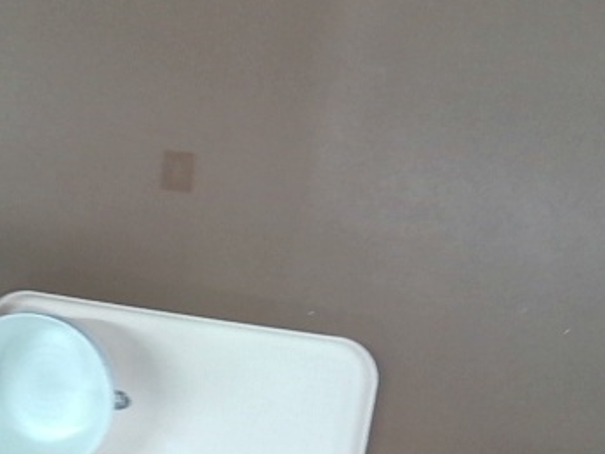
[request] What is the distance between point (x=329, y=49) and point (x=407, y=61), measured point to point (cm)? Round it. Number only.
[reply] 6
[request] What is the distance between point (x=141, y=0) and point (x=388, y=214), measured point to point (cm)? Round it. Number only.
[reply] 24
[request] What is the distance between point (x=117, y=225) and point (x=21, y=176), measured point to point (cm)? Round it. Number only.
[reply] 8
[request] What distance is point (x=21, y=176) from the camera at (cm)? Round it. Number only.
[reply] 50
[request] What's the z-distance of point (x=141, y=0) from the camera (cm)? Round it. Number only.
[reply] 51
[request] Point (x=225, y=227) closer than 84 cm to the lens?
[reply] yep
